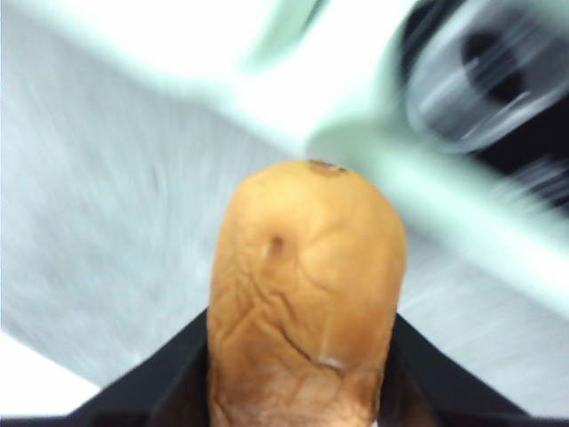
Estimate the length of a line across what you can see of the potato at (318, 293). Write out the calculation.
Actual size ≈ 4.4 cm
Edges: (210, 293), (399, 293)
Size in pixels = 399 − 210 = 189 px
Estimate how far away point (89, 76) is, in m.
0.197
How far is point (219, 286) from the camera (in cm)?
9.3
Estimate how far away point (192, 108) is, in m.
0.192
